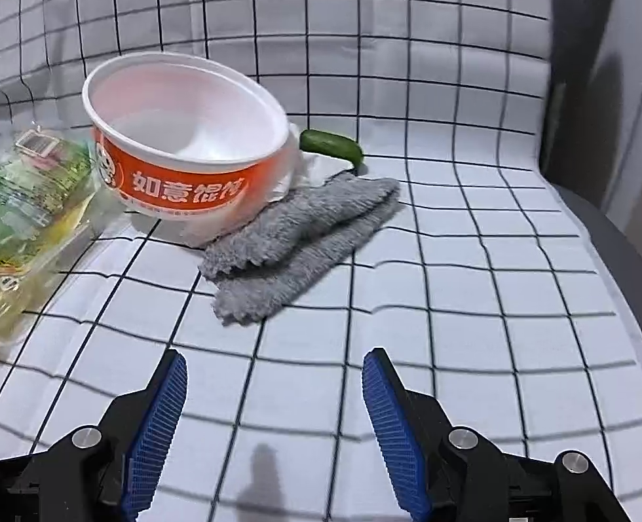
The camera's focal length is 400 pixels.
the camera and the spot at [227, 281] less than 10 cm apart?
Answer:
No
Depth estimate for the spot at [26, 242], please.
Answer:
22.8 cm
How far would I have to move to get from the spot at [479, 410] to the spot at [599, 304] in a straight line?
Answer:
12.5 cm
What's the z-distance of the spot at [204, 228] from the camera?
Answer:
25.3 cm
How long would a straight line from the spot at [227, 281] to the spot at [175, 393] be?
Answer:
14.4 cm
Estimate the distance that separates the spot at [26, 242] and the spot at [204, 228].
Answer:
13.2 cm
